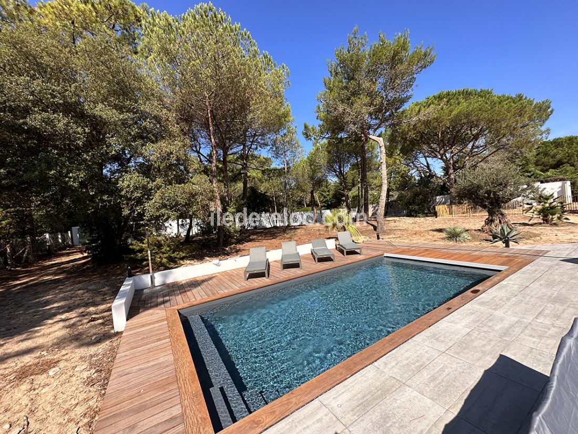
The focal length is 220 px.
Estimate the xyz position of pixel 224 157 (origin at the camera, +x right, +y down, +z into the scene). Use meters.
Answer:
(-3.55, -3.31, 11.95)

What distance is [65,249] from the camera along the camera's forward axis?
53.1ft

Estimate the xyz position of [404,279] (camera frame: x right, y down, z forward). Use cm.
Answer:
(345, 185, 645)

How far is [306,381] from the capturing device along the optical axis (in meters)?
3.14

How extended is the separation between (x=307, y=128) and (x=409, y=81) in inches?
291

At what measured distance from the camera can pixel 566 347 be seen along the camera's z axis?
1168 mm

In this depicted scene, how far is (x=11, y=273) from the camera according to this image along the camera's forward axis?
9758 mm

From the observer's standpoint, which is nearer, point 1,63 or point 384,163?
point 1,63

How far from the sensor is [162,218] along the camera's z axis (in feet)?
25.4

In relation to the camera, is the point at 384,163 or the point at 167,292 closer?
the point at 167,292

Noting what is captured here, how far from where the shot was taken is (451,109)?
16844mm

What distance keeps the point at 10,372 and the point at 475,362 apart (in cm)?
630

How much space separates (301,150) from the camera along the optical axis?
1639 cm

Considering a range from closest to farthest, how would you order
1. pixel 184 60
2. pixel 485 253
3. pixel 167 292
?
pixel 167 292, pixel 485 253, pixel 184 60

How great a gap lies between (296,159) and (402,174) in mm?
15626

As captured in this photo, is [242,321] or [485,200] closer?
[242,321]

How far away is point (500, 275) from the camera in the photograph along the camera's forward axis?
5172 millimetres

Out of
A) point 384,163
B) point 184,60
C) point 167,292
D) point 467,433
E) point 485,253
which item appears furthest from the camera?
point 384,163

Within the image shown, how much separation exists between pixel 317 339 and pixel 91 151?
348 inches

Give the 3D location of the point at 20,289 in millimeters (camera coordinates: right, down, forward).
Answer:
(-9064, 2445, 7301)

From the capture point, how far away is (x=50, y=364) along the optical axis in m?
3.29

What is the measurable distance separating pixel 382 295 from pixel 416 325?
2.18m

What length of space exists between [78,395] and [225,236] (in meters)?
8.99
